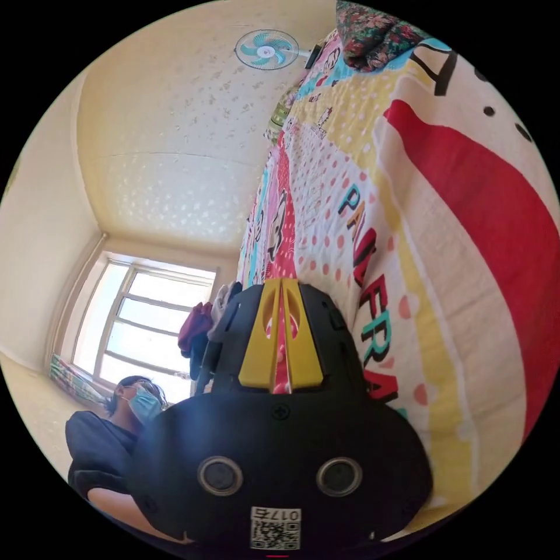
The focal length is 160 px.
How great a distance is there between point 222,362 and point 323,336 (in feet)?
0.157

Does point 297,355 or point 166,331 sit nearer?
point 297,355

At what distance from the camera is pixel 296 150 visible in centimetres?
29.8

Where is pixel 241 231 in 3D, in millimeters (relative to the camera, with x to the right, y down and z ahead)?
(-461, -650, 1885)

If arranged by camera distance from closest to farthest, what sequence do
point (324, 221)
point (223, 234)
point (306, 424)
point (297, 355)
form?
point (306, 424), point (297, 355), point (324, 221), point (223, 234)

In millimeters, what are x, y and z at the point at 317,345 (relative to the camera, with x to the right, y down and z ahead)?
(17, 27, 71)

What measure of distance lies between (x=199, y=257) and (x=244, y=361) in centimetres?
233.3

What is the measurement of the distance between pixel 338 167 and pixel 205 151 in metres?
1.595

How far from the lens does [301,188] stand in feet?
0.715

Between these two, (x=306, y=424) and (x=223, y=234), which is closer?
(x=306, y=424)

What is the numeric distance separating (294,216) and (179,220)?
204.1 centimetres

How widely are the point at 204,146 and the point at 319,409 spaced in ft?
5.675

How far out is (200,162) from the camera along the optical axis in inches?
45.39

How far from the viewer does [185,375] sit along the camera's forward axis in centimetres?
139.7

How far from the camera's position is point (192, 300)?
198.4 centimetres

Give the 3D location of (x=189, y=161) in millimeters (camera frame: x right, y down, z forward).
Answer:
(-841, -1156, 1128)

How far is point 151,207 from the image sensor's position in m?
1.472

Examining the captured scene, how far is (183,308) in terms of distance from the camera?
1856mm

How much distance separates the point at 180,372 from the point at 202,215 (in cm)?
177.4

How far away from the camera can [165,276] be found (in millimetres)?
1990

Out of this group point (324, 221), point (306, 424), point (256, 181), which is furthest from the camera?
point (256, 181)

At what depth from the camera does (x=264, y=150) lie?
110.6 centimetres
